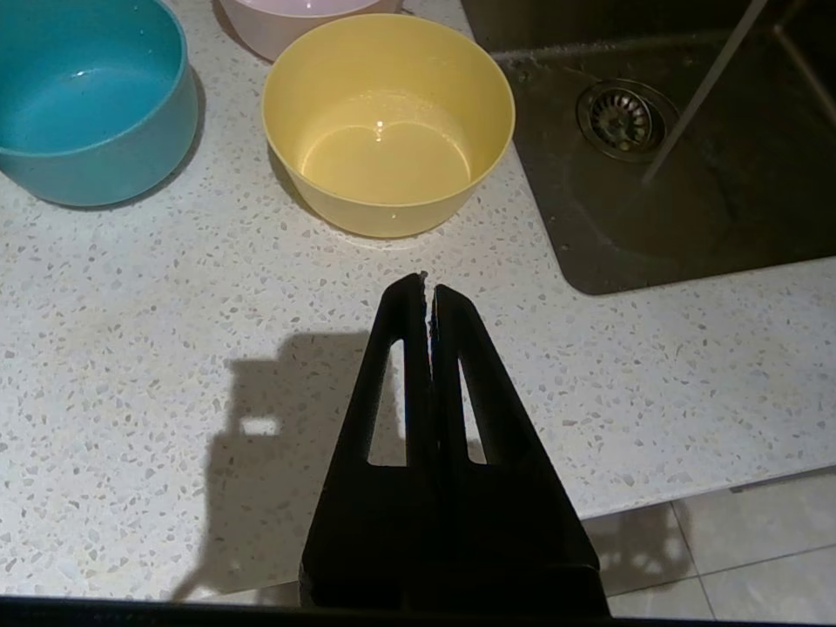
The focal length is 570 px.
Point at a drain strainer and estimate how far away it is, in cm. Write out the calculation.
Position in the image: (623, 111)
Edges: (581, 94), (662, 140)
Apparent span = sqrt((662 - 581)^2 + (140 - 94)^2) = 93 px
Physical span: about 5.7 cm
Distance = focal length * physical span / apparent span = 570 * 5.7 / 93 = 34.9 cm
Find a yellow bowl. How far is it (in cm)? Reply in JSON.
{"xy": [387, 101], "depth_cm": 33.4}
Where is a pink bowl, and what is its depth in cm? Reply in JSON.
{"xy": [282, 27], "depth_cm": 31.7}
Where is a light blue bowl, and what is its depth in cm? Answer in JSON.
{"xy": [62, 81], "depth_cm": 32.9}
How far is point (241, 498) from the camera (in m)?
0.251
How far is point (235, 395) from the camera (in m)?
0.270
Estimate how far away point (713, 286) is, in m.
0.303
